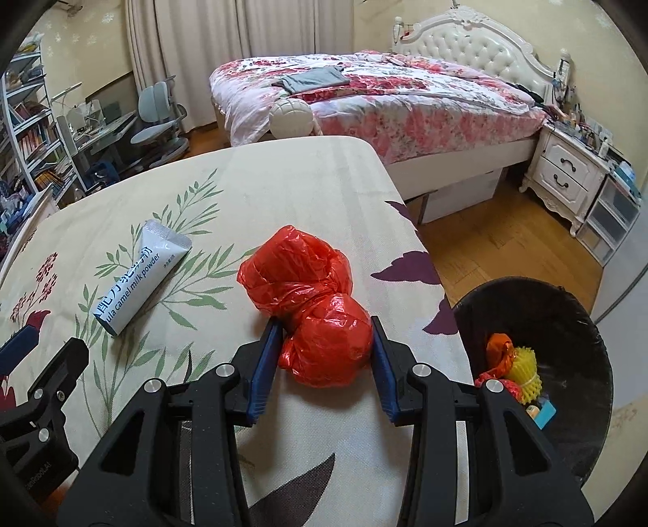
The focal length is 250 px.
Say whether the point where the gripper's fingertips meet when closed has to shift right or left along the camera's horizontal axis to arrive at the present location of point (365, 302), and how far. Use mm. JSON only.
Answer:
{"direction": "right", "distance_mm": 21}

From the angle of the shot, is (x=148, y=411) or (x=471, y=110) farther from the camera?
(x=471, y=110)

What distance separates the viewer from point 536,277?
0.853 metres

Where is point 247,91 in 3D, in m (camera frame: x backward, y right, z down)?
(-0.562, -0.220, -0.479)

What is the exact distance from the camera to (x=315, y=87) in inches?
19.46

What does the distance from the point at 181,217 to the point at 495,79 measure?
5.872ft

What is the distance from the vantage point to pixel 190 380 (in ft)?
0.347

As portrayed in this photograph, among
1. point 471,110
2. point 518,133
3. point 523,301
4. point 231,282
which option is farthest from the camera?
point 518,133

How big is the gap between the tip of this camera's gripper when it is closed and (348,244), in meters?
0.062

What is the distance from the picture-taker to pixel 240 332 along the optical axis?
4.93 inches

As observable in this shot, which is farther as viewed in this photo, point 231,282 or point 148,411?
point 231,282

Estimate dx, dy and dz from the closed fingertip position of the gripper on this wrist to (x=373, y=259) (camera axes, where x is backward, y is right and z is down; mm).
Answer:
(-28, 29, -38)

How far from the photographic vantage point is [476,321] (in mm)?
216

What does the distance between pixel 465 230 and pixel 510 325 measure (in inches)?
37.40

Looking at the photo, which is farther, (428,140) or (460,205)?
(460,205)

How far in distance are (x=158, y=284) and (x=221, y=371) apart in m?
0.110

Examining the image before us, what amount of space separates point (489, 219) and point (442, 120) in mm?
726

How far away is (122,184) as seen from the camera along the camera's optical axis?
271mm

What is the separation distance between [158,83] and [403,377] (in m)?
2.565

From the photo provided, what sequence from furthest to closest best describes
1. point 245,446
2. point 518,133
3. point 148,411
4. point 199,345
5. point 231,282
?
point 518,133, point 231,282, point 199,345, point 245,446, point 148,411

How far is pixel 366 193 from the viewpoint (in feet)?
0.675

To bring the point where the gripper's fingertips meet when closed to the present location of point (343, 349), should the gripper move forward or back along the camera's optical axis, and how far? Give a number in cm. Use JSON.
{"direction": "back", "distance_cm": 4.0}

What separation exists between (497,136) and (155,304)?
1.244 m

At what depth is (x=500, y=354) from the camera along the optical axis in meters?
0.215

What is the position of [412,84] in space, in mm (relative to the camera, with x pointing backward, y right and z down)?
(-614, 277, -563)

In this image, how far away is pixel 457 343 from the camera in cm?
12.0

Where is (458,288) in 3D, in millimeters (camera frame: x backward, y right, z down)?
(-858, 510, 101)
